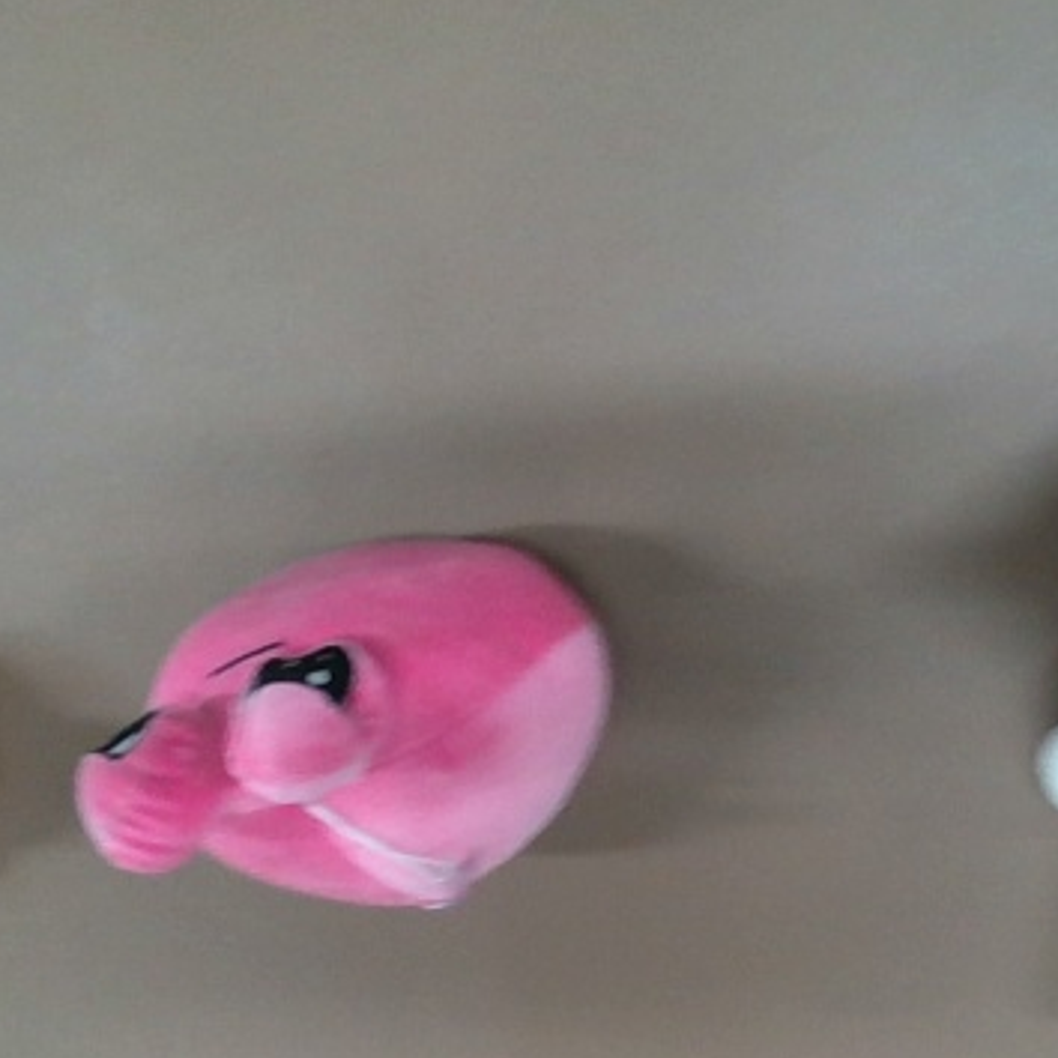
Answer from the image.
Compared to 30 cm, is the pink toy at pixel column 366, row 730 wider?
Nope.
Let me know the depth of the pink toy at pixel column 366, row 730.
About 36.6 cm.
